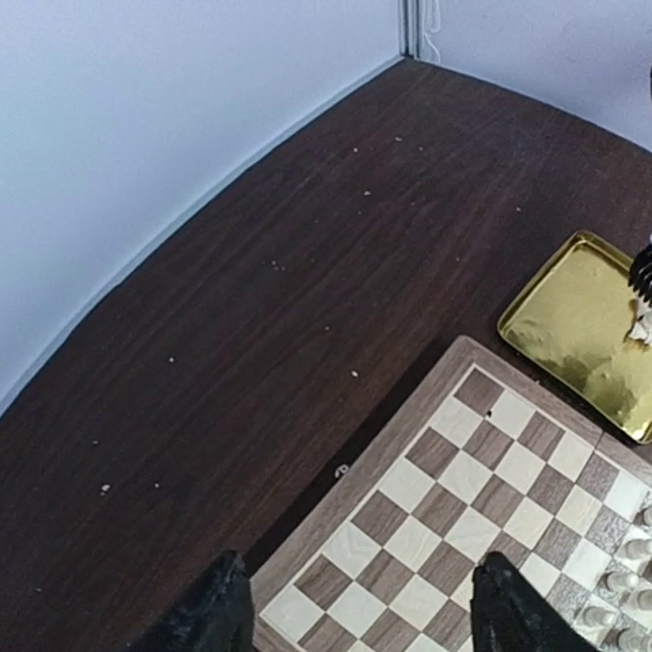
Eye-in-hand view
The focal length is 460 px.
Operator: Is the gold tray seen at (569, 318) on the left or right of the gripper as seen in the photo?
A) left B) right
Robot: B)
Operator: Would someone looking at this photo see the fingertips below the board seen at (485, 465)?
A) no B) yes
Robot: B)
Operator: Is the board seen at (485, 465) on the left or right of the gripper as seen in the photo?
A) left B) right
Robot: B)
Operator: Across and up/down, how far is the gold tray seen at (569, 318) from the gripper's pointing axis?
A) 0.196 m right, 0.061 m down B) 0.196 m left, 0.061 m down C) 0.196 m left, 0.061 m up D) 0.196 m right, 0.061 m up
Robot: A)
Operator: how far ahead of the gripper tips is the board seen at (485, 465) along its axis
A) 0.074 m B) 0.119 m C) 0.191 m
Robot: C)
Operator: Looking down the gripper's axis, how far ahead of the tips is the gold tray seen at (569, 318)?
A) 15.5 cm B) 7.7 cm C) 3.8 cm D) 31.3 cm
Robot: D)
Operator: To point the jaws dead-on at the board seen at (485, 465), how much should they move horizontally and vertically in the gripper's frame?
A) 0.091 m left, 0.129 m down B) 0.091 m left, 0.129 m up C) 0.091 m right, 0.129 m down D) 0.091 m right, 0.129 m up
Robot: C)
